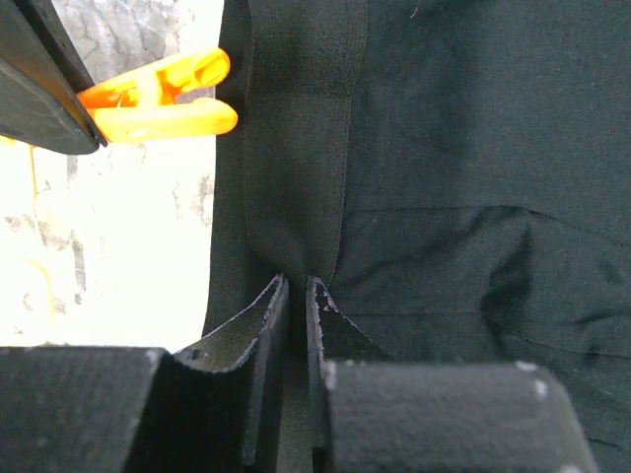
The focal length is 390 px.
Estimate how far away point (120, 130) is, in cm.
11.7
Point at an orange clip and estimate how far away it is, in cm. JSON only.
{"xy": [132, 107], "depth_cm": 11.7}
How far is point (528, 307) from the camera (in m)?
0.15
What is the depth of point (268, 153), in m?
0.14
